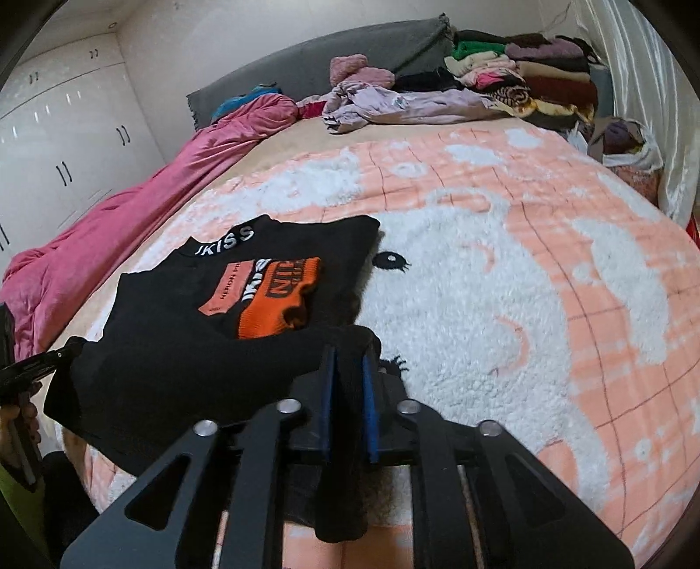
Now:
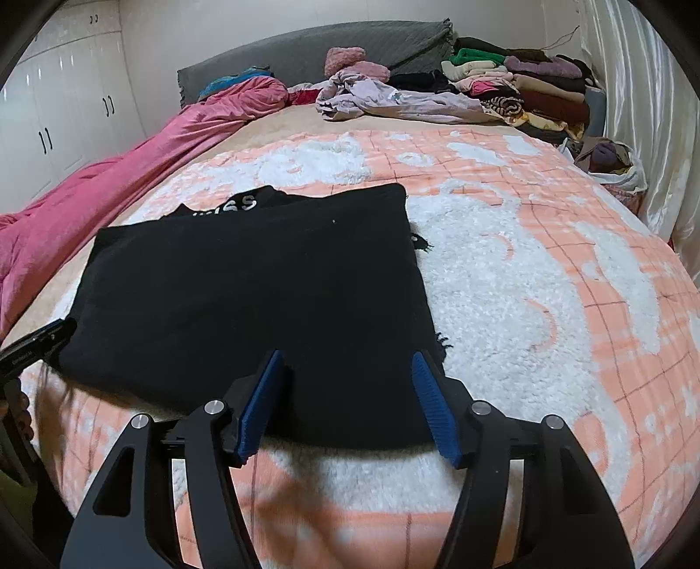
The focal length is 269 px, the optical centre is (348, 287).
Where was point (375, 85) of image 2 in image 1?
[377, 92]
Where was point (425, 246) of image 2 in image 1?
[402, 265]
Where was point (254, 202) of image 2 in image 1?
[251, 233]
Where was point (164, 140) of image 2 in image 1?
[178, 169]
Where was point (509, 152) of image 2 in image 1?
[509, 147]
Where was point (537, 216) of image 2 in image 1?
[528, 217]
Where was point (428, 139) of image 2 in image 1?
[427, 144]
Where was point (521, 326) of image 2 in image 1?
[485, 347]
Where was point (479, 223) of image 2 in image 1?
[461, 233]
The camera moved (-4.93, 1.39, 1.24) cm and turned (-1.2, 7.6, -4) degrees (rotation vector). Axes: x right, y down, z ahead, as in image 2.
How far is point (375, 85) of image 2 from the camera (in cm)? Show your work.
Match in image 1: (377, 92)
Lens distortion: too large to triangulate
Estimated depth: about 80.3 cm
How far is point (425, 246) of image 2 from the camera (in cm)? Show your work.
Match in image 1: (402, 265)
Lens distortion: small
With the camera's turn undone = (402, 265) rotated by (1.2, -7.6, 4) degrees = (367, 262)
Disparity in x = 367 - 425 = -58 px
Pixels from centre = 367 - 348 = 19 px
Depth = (focal length * move right - pixels from centre * move ahead) / disparity = (269 * (-4.93) - 19 * 1.24) / (-58) = (-1326.17 - 23.56) / (-58) = -1349.73 / (-58) = 23.3 cm
